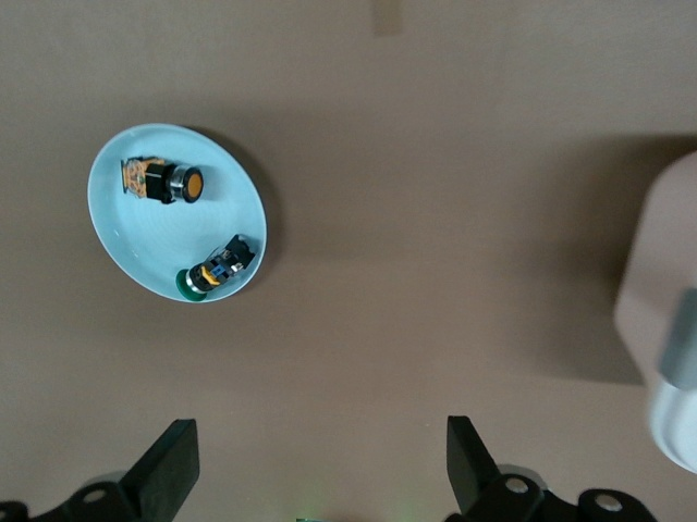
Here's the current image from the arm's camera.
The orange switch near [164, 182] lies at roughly 15.3 in from the camera.
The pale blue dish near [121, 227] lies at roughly 17.5 in from the camera.
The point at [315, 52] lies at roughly 13.9 in from the camera.
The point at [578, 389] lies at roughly 18.0 in from the camera.
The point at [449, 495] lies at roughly 21.7 in from the camera.
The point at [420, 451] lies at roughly 20.7 in from the camera.
